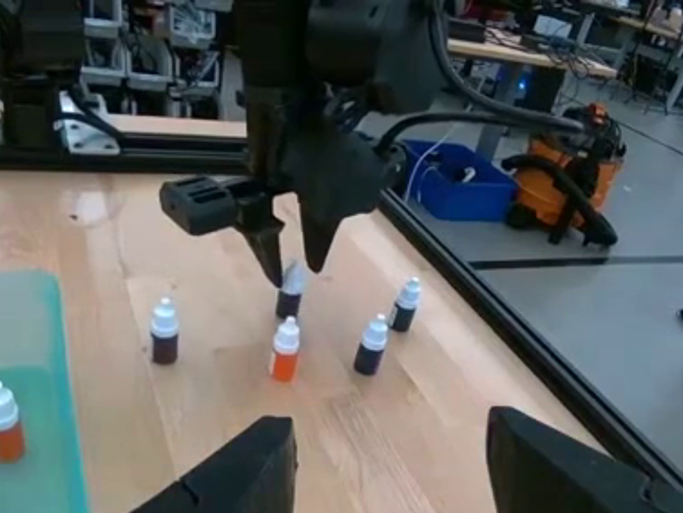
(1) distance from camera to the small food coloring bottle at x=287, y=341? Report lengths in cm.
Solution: 40.1cm
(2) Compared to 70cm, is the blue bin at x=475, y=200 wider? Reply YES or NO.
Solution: NO
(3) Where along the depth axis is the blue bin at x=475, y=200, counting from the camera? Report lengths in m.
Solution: 2.771m
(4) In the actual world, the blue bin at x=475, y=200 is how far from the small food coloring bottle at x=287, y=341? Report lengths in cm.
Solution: 254.7cm
